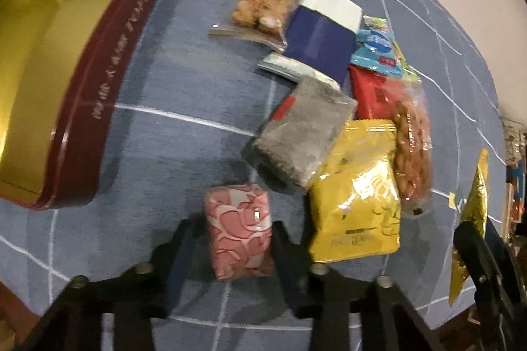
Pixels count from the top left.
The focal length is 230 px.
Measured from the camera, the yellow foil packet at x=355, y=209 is 0.116 metres away.
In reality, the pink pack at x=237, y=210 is 0.031 metres wide.
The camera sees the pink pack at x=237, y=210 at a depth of 0.108 metres.
